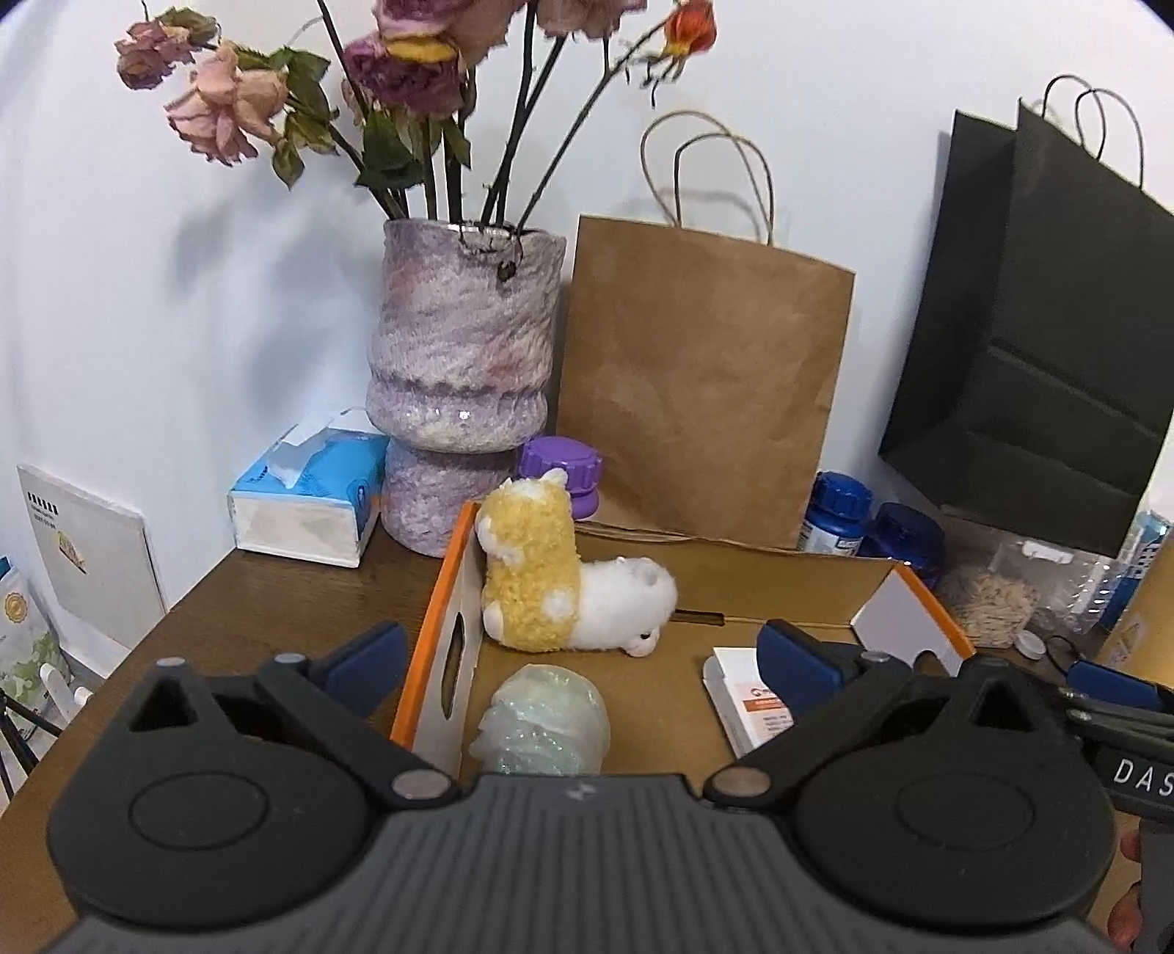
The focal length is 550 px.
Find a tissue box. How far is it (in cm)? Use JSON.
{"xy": [323, 518], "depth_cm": 34.5}
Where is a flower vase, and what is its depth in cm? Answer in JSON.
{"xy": [462, 346], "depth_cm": 31.6}
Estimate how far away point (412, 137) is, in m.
0.261
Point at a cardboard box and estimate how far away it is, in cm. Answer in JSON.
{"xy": [666, 726], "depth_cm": 28.8}
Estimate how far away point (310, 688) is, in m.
0.081
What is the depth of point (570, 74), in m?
0.337
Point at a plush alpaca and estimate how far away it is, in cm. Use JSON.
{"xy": [544, 601], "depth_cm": 29.9}
